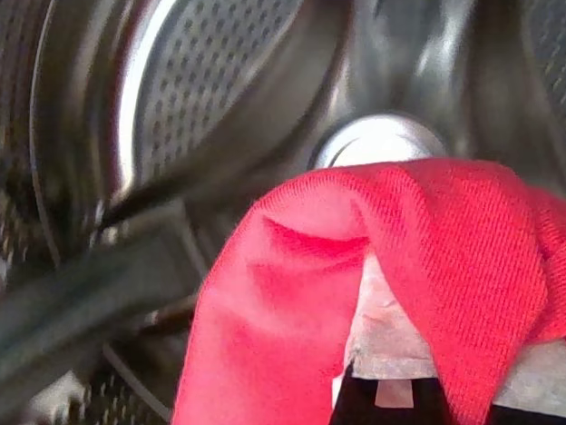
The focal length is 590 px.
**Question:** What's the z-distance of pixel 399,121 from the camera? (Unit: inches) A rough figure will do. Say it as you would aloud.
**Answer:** Twenty inches.

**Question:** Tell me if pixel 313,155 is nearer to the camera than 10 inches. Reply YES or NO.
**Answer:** NO.

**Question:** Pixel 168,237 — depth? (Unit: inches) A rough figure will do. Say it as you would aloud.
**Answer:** Twenty-two inches.

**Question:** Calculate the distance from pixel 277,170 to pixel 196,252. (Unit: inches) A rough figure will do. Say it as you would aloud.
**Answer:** Four inches.

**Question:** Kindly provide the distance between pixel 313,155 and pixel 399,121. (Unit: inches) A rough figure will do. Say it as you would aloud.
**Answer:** Three inches.

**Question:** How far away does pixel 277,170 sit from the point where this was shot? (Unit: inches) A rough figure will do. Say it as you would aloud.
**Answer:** Twenty-two inches.

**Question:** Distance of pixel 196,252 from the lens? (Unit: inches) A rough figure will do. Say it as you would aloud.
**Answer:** Twenty-one inches.

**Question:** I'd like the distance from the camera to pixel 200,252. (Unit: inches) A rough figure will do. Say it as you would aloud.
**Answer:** Twenty-one inches.

